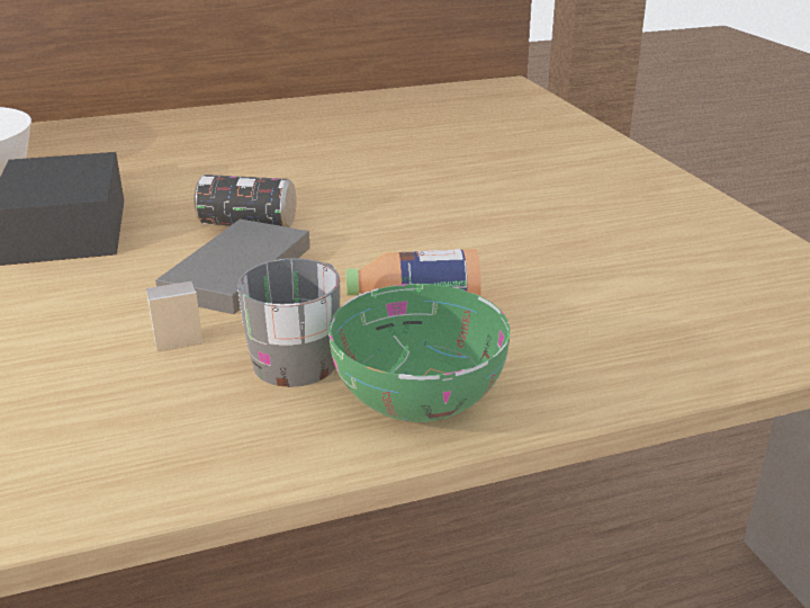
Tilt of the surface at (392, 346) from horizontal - 50°
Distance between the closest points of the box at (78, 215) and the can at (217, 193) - 10.0 cm
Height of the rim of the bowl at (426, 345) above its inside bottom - 6.9 cm
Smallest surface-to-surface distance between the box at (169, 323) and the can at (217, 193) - 24.5 cm
